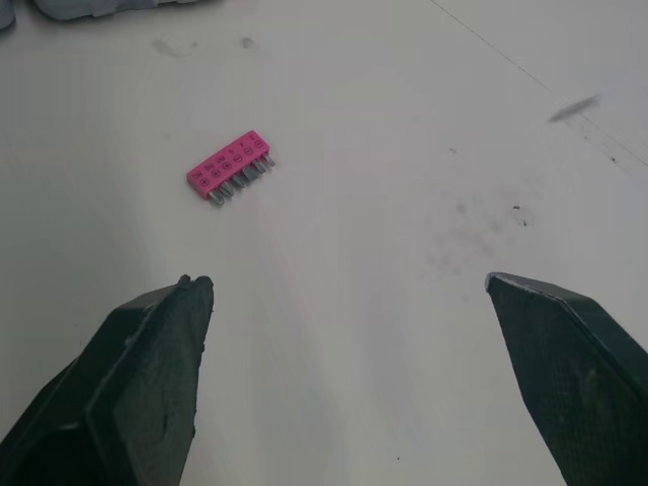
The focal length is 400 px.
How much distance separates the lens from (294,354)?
6.60 inches

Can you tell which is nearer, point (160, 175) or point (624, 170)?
point (160, 175)

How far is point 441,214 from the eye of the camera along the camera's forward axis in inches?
8.41

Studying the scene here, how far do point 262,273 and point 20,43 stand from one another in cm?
16.8

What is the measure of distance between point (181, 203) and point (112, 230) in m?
0.031

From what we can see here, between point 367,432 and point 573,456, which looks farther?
point 367,432

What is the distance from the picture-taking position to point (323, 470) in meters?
0.152

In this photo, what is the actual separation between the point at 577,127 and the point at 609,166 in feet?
0.106

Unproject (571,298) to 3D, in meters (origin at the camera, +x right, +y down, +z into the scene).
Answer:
(0.045, 0.010, 0.072)

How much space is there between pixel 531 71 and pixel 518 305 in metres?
0.247

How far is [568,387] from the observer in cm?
6.9

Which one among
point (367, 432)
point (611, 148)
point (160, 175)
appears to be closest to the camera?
point (367, 432)

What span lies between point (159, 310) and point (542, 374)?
73 mm

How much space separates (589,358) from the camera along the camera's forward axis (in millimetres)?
63

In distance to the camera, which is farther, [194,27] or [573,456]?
[194,27]

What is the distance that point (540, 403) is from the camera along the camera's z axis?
0.255ft

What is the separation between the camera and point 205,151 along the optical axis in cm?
19.7

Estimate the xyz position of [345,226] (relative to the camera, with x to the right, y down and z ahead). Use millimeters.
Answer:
(10, -9, 198)

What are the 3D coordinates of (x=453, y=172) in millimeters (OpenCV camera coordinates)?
(73, -41, 225)

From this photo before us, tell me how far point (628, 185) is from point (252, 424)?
0.265 metres

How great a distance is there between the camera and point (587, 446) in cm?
6.5

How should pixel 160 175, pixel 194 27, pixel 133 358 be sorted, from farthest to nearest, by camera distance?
pixel 194 27, pixel 160 175, pixel 133 358

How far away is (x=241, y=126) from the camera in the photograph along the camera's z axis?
0.205 metres
